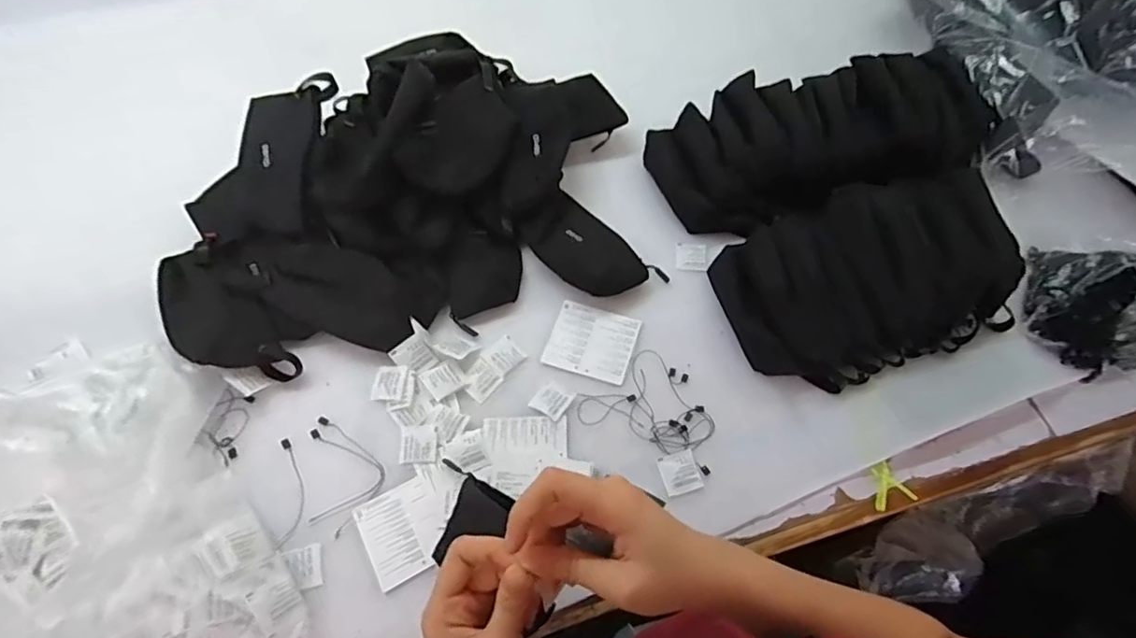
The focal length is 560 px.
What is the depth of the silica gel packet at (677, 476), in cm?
58.6
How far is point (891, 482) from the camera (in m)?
0.585
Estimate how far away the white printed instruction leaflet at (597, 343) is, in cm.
65.7
